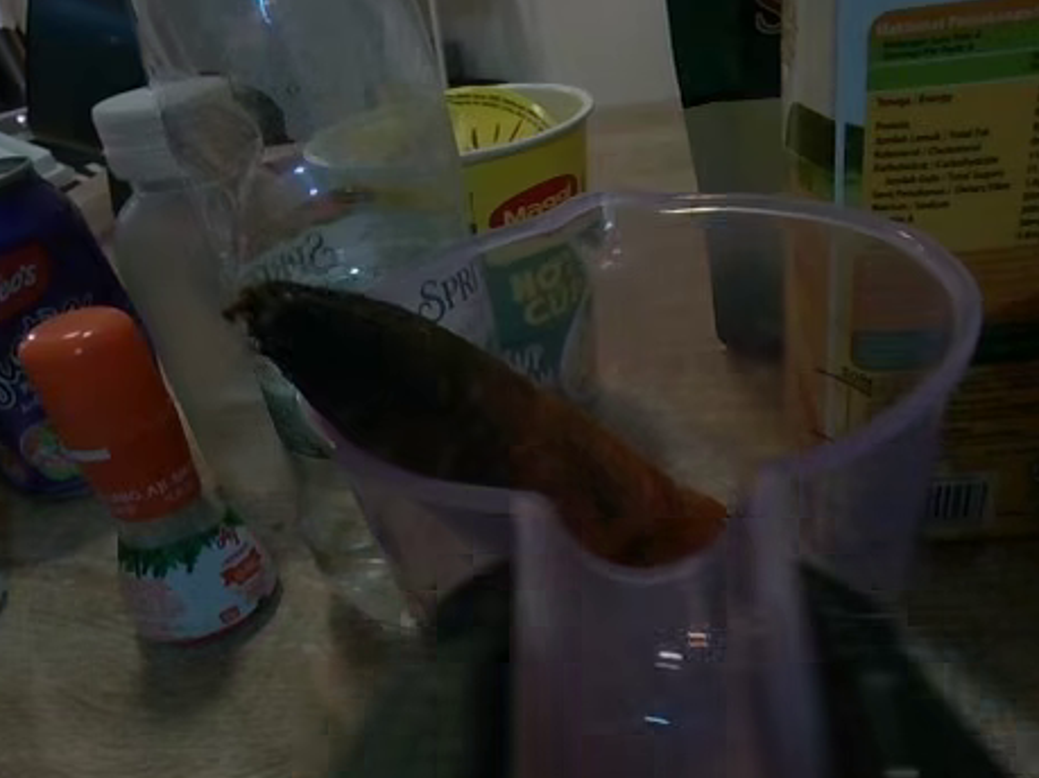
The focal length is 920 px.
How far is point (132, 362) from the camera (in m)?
0.23
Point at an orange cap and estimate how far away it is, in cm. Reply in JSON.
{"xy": [87, 358], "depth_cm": 22.1}
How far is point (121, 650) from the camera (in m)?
0.26
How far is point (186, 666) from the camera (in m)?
0.25
